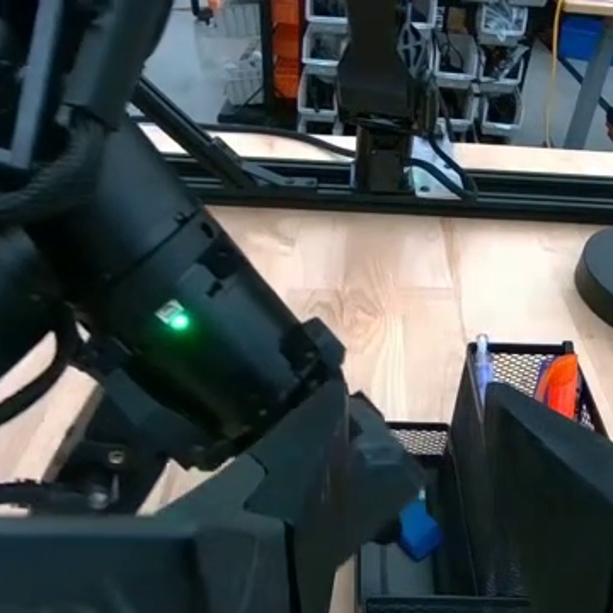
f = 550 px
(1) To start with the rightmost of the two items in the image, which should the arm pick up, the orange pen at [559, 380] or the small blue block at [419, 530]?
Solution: The orange pen.
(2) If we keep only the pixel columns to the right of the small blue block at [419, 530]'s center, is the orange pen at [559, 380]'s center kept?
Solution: Yes.
